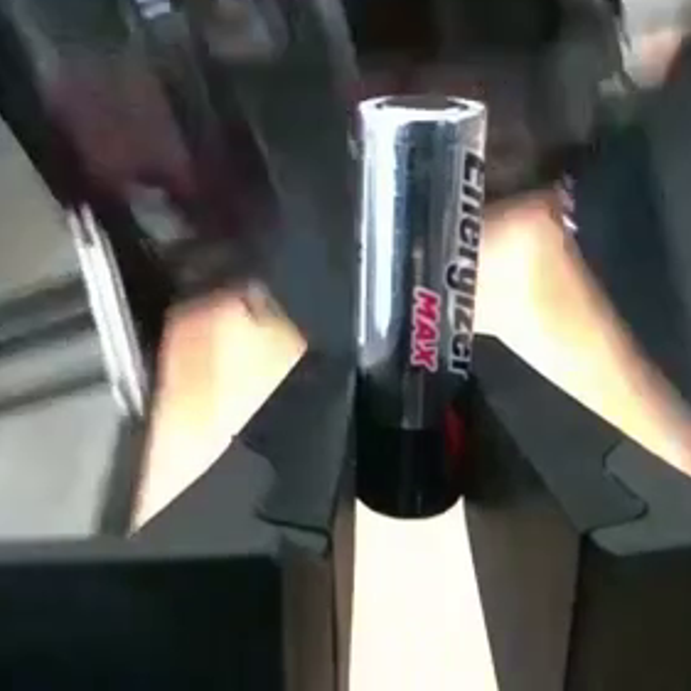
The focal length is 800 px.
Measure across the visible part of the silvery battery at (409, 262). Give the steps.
Actual size ~ 1.3 cm
Opposite edges: (360, 262), (476, 263)
Size in the image = sqrt((476 - 360)**2 + (263 - 262)**2) = 116 px
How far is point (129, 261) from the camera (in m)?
0.648
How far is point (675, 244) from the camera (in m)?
0.150
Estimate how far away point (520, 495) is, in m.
0.072
